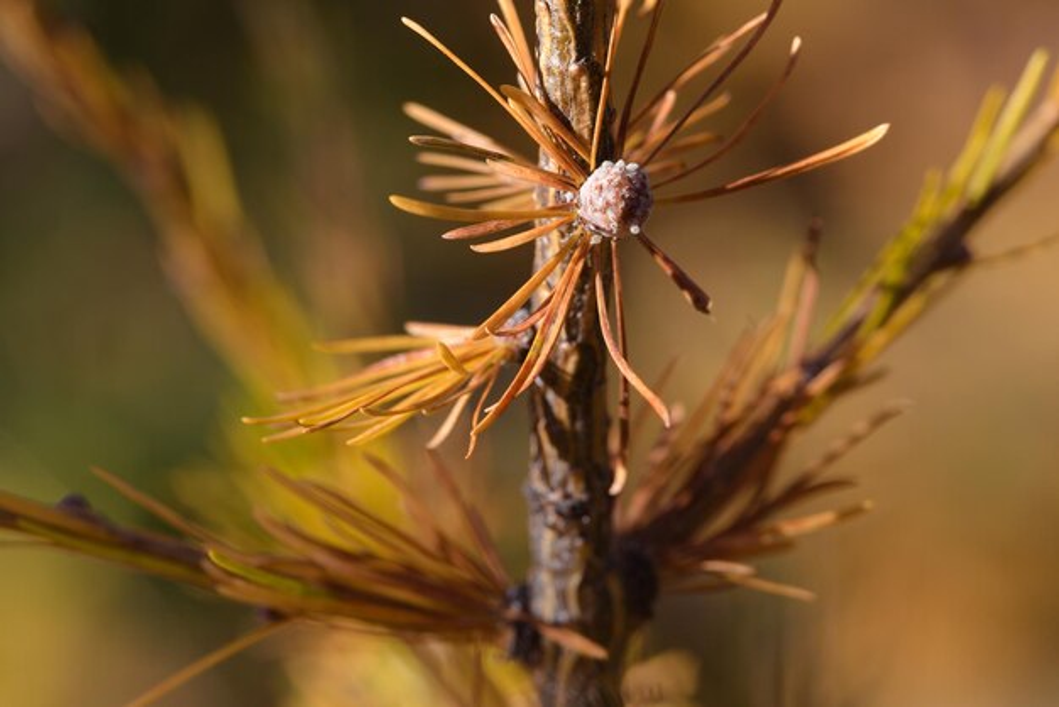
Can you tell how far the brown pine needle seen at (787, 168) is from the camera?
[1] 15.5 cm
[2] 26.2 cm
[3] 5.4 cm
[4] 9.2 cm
1
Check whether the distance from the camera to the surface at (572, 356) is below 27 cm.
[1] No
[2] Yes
2
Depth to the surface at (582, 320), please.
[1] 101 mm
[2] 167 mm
2
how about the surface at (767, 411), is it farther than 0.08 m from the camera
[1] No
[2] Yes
2
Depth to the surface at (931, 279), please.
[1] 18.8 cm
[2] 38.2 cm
1
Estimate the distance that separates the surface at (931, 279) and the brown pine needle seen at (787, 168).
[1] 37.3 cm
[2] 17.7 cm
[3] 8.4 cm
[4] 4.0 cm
4
